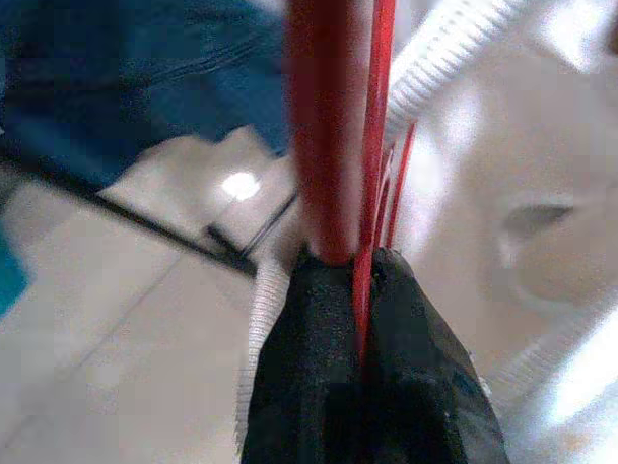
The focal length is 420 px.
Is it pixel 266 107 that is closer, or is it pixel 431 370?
pixel 431 370

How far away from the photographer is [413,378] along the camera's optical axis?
5.6cm

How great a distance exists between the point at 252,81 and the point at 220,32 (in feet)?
0.186

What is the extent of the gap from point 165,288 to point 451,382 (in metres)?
0.927

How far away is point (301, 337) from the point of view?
2.43 inches

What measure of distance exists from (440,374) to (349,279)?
0.021 meters

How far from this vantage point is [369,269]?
7.0 centimetres

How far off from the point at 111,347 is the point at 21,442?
0.298 m

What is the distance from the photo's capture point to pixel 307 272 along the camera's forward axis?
70mm

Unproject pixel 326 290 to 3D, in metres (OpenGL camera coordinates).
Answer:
(0.003, -0.010, -0.067)

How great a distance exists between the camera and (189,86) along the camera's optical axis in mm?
409

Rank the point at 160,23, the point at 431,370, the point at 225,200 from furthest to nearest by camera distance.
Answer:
the point at 225,200, the point at 160,23, the point at 431,370

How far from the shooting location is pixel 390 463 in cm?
5.8

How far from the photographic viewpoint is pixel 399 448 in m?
0.058

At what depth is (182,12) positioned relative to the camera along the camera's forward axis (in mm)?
317

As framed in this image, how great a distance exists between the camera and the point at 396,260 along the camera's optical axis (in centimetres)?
7.3

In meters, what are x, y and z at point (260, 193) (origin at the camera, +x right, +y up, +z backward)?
(-0.111, 0.086, -0.927)

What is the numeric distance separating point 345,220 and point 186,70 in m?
0.369

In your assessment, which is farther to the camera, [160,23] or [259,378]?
[160,23]

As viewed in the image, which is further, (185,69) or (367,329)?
(185,69)

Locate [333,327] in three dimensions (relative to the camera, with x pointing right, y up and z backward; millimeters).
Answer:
(4, -15, -63)

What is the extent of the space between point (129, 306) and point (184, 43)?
2.405 ft

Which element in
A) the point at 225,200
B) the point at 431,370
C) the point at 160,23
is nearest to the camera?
the point at 431,370
